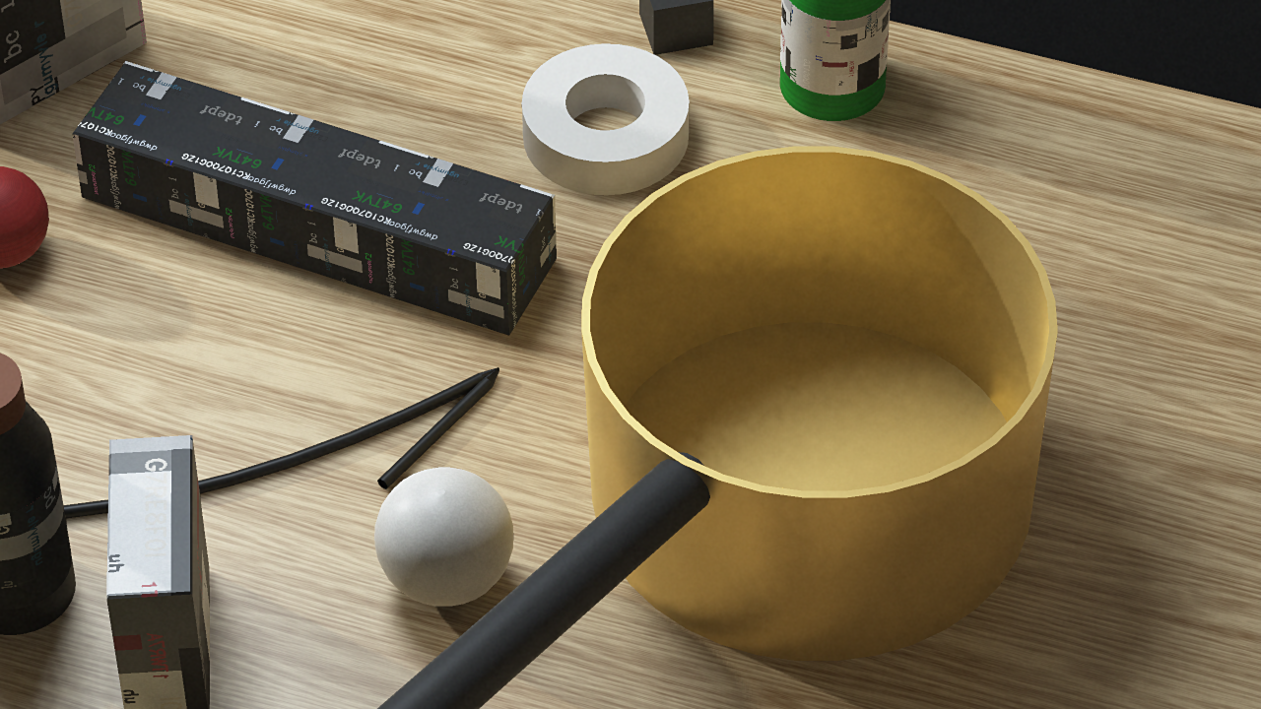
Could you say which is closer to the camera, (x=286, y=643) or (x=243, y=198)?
(x=286, y=643)

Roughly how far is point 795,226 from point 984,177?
0.12m

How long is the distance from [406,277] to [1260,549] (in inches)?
13.48

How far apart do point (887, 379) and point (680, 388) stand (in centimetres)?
7.9

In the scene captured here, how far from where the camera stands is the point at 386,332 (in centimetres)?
162.9

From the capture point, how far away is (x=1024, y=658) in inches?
59.91

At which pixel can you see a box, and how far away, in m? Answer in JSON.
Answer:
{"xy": [158, 574], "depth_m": 1.451}

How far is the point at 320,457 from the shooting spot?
1587 millimetres

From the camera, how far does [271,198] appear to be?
162.7 cm

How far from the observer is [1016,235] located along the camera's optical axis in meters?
1.53

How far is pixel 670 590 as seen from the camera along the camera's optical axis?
152.2 cm

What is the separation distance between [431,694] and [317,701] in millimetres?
159

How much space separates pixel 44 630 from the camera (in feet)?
5.03

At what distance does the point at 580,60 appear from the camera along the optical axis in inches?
66.98

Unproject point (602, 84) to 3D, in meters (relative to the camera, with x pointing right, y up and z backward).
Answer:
(-0.011, 0.109, -1.700)

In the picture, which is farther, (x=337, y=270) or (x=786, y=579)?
(x=337, y=270)

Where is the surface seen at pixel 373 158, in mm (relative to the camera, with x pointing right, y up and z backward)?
(-100, 76, -1639)

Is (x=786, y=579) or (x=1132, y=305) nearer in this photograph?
(x=786, y=579)
